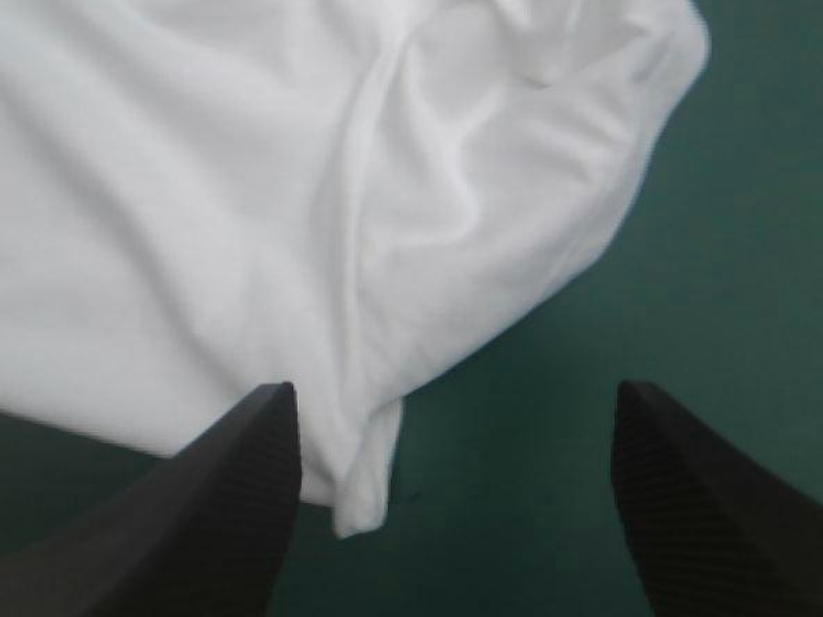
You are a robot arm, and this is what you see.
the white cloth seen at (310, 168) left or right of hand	left
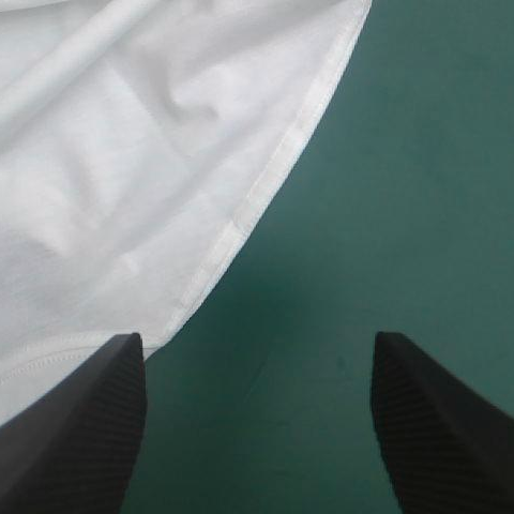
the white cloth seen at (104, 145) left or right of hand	left
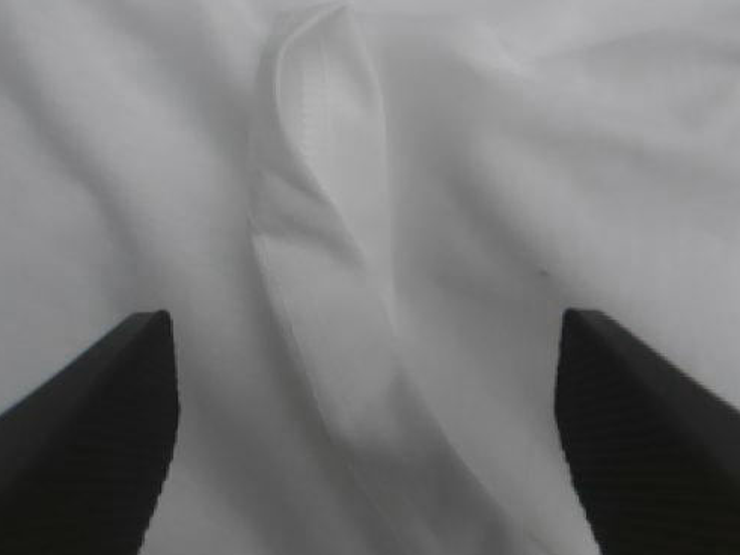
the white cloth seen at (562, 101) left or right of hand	right
